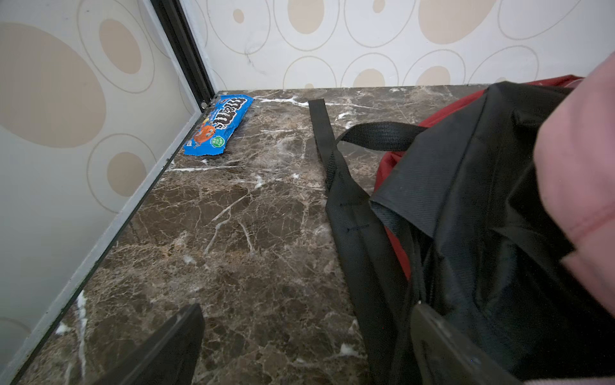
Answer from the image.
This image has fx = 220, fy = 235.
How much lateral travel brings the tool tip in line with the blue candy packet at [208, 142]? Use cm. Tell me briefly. From here, 12.7 centimetres to the left.
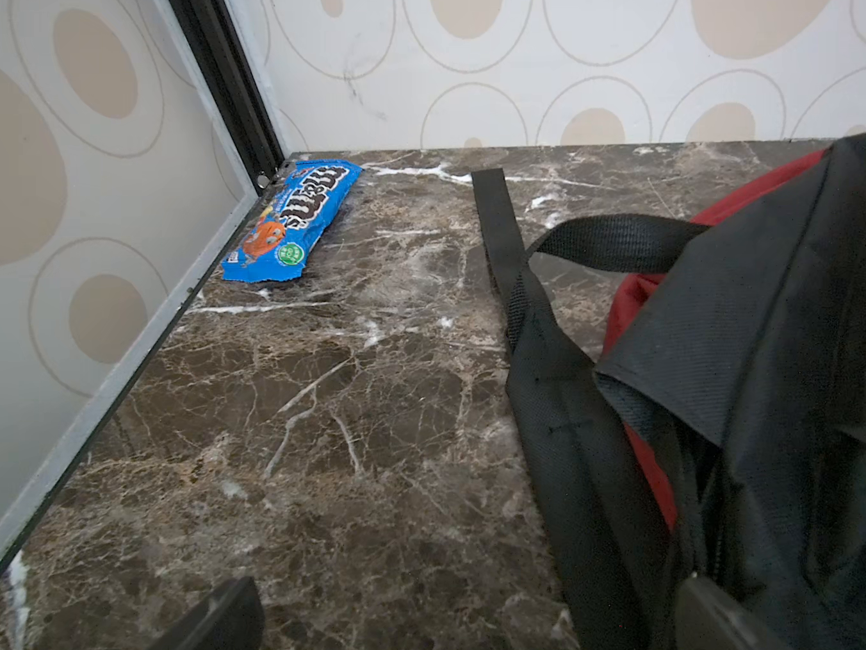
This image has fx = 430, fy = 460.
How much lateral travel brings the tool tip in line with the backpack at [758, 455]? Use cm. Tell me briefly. From here, 8.6 centimetres to the right.
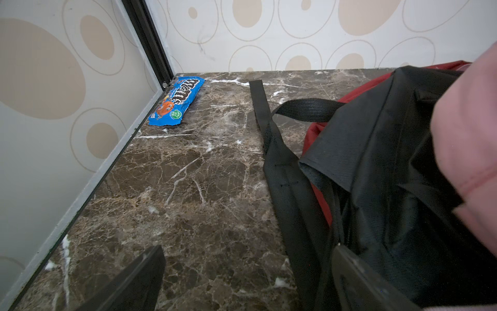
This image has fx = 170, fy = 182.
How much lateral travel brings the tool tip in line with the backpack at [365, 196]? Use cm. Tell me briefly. From here, 8.6 centimetres to the right.
